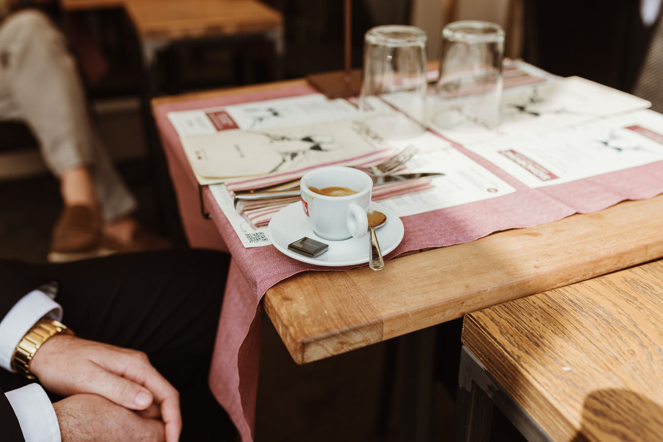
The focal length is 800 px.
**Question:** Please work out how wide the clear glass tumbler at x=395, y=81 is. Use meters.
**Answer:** 0.076 m

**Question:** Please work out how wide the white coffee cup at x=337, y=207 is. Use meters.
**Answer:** 0.065 m

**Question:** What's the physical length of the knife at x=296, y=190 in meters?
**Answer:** 0.205 m

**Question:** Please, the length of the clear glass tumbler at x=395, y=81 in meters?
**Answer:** 0.136 m

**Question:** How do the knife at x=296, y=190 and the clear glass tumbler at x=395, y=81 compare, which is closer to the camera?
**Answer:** The knife

